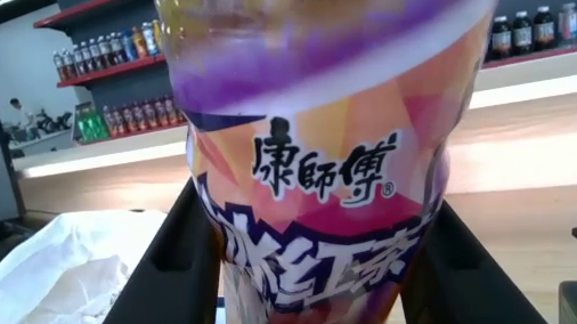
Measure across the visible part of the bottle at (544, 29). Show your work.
Physical size ≈ 18.6 cm
Opposite edges: (544, 6), (544, 49)
Size in pixels = 49 − 6 = 43 px
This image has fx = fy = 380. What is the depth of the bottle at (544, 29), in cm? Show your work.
Depth = focal length × physical size ÷ size in pixels = 380 × 18.6 ÷ 43 = 164.4 cm
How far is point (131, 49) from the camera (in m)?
2.12
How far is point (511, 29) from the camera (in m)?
1.60
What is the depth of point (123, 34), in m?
2.10
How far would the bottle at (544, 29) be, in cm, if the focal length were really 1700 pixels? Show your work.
Depth = focal length × physical size ÷ size in pixels = 1700 × 18.6 ÷ 43 = 735.3 cm
